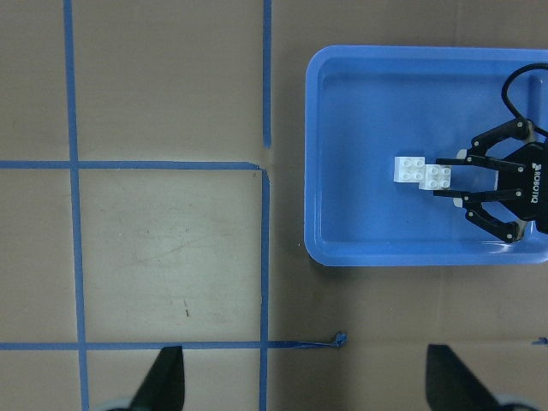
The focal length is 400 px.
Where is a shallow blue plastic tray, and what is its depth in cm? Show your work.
Pixel: (381, 103)
Edge pixels: (426, 47), (426, 265)
Size in pixels = 265 - 47 = 218 px
Physical size ≈ 26.4 cm
Depth = focal length × physical size / size in pixels = 400 × 26.4 / 218 = 48.4 cm
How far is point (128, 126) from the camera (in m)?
0.494
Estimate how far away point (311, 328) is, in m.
0.536
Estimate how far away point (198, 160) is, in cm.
50.3
